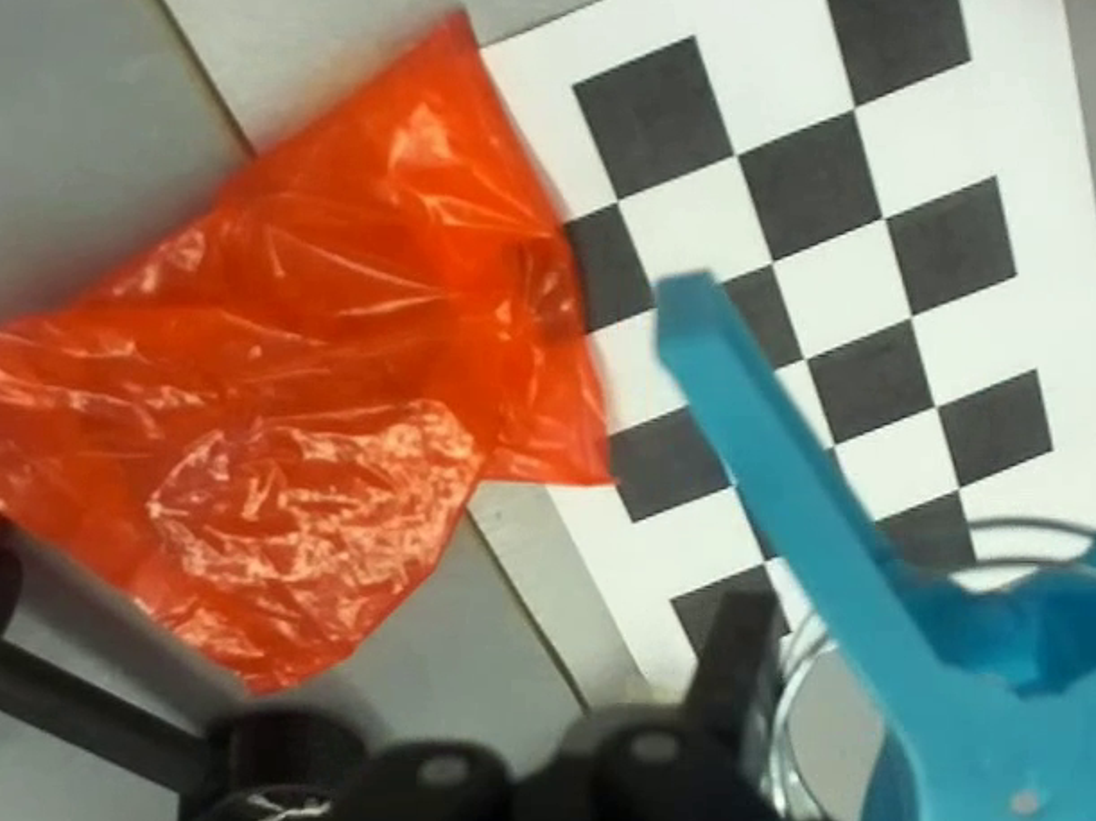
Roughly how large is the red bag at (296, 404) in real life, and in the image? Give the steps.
Real size ≈ 18.3 cm
Opposite edges: (71, 553), (560, 230)
Size in pixels = √((560 − 71)² + (553 − 230)²) = 586 px
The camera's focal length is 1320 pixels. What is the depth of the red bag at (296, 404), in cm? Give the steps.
Distance = focal length × real size / size in pixels = 1320 × 18.3 / 586 = 41.2 cm
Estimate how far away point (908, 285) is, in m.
0.454
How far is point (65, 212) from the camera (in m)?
0.382
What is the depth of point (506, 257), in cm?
40.3
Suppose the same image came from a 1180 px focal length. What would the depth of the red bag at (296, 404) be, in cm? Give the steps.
Distance = focal length × real size / size in pixels = 1180 × 18.3 / 586 = 36.8 cm
